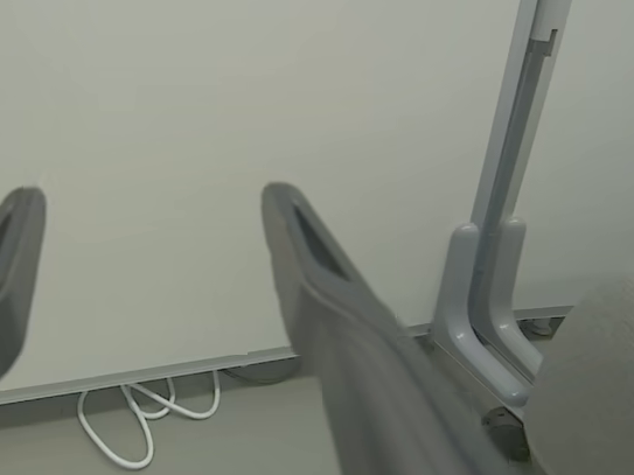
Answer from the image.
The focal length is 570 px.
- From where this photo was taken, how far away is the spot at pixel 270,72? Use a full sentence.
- The z-distance from the camera to the spot at pixel 270,72 is 626 millimetres.
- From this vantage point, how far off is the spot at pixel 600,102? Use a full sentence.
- The distance between the lens and the spot at pixel 600,102 is 864 millimetres.
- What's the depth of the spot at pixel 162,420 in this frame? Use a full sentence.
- The image puts the spot at pixel 162,420 at a depth of 783 millimetres.
